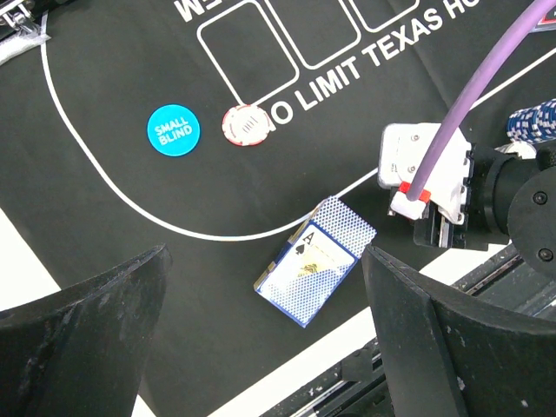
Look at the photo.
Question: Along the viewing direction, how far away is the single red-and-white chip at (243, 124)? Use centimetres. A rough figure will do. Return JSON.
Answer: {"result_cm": 34}

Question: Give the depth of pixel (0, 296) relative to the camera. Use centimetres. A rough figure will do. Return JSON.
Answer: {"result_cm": 32}

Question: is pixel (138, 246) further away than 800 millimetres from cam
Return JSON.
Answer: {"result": false}

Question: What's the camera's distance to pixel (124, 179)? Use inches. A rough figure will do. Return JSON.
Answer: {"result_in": 13}

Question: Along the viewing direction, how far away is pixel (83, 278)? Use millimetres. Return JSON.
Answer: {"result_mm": 332}

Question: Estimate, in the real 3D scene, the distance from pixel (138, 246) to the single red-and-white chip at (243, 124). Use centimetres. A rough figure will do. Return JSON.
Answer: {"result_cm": 16}

